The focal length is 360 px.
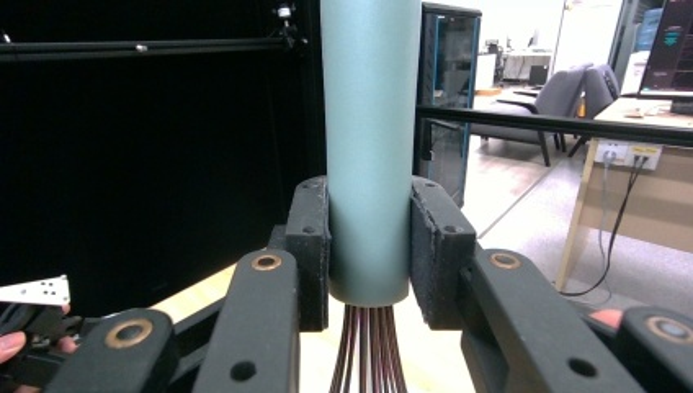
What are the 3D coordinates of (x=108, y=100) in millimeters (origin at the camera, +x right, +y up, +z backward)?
(-674, 271, -1003)

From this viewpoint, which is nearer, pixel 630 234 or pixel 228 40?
pixel 228 40

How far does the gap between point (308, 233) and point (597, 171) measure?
58.72 inches

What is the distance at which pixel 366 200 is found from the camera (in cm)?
9.0

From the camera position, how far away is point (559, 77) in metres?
2.679

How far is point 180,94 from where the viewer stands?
44.74 inches

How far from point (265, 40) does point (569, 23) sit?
390.3 centimetres

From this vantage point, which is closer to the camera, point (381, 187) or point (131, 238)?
point (381, 187)

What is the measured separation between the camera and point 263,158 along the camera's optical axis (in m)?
1.437

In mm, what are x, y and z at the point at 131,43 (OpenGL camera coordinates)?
(-585, 417, -963)

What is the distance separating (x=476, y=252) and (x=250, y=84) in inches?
53.26

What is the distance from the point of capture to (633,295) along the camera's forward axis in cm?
147.6

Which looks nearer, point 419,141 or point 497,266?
point 497,266

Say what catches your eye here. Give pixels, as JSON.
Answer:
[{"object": "wires", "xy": [363, 349]}]

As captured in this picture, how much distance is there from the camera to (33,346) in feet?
1.185

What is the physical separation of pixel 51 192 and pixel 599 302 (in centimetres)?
196.9

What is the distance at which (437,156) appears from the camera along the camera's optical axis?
184.2 centimetres

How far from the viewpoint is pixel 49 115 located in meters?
0.921
